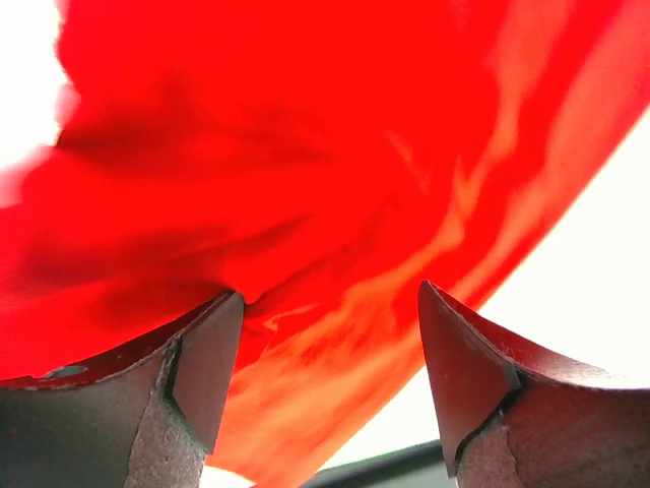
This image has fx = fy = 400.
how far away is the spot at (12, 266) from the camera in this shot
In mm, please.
112 millimetres.

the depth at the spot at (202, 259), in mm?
135 millimetres.

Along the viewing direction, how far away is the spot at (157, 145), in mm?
112 millimetres.

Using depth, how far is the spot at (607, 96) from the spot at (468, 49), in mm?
78 millimetres.

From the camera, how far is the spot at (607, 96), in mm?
165 millimetres.

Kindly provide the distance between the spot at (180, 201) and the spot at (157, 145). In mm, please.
18 millimetres.

